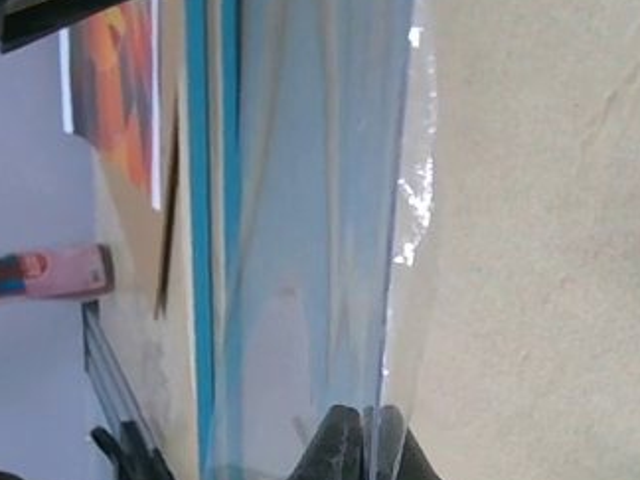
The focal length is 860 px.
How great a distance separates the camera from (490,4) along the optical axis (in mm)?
206

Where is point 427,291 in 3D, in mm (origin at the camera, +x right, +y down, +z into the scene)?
(31, 15, 240)

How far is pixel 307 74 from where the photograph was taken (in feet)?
0.999

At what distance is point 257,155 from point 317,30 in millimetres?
74

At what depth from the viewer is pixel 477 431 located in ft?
0.727

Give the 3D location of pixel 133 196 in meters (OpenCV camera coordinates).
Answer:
(-0.122, -0.028, 0.584)

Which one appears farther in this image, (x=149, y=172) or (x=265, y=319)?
(x=149, y=172)

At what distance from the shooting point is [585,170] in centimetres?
17.8

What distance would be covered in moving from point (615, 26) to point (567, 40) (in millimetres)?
14

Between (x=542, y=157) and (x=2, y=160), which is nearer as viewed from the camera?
(x=542, y=157)

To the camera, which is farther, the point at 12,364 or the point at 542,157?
the point at 12,364

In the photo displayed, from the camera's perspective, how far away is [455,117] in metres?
0.223

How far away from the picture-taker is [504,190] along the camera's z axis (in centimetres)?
20.5

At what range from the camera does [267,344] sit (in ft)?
1.165

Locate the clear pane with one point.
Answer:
[311, 143]

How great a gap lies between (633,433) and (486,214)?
67mm

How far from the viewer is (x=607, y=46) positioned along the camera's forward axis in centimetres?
17.1

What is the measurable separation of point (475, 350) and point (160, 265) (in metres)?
0.330
